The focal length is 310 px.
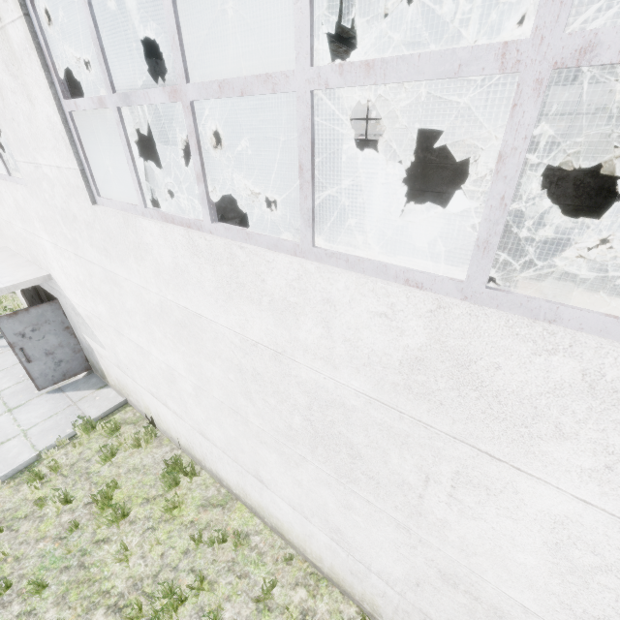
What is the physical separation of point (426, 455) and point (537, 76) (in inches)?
88.3

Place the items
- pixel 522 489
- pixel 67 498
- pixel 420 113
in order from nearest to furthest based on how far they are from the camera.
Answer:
pixel 522 489 < pixel 67 498 < pixel 420 113

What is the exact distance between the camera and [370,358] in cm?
220

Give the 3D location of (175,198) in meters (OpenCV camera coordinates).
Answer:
(-6.18, -5.15, 14.27)

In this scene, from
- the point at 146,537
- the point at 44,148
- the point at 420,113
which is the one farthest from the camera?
the point at 420,113

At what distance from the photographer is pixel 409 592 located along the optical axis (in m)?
3.28

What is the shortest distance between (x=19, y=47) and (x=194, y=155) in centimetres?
281

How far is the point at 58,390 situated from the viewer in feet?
26.0

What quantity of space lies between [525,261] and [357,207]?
845 centimetres

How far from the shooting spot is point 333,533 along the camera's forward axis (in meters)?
3.77

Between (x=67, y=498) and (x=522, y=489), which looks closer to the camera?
(x=522, y=489)

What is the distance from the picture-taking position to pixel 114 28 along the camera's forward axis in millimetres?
9164

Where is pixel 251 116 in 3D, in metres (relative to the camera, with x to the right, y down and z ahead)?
(-3.08, -10.14, 16.27)

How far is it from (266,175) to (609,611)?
64.4 ft

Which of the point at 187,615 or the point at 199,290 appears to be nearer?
the point at 199,290

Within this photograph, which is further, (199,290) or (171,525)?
(171,525)

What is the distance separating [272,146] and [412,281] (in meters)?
18.9

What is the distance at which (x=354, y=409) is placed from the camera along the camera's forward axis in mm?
2545

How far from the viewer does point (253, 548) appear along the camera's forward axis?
490cm

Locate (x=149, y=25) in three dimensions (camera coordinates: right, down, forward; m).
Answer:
(-5.07, -9.00, 9.81)

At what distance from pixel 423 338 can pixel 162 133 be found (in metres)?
15.1

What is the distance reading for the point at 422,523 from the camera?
8.66 feet

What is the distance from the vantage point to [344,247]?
16.5 metres
